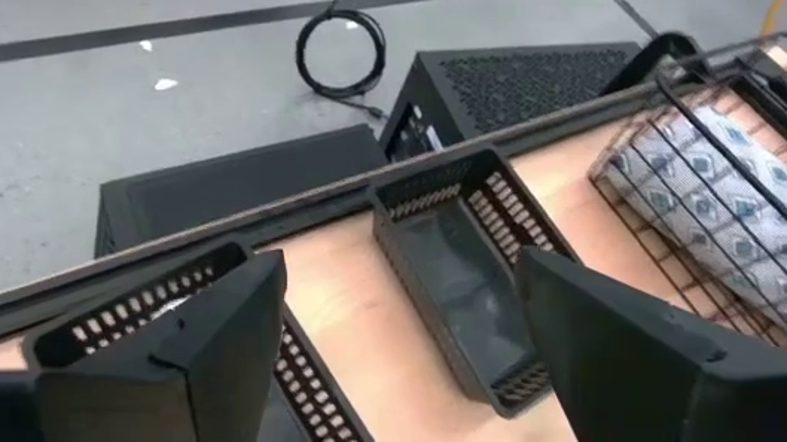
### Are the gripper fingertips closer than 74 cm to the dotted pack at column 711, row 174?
yes

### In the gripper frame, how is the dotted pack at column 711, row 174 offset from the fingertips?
right 26.5 cm; down 6.8 cm; forward 25.6 cm

